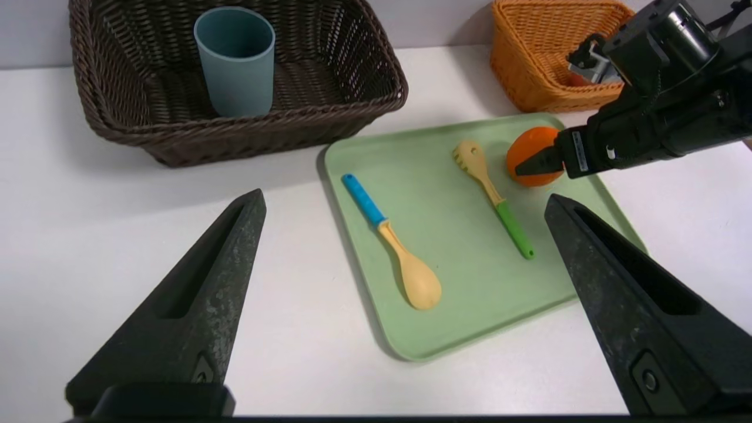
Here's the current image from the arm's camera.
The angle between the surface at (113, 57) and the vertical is 11°.
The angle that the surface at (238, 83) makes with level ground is 85°.
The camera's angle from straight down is 32°.
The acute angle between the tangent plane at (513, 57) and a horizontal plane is 65°.
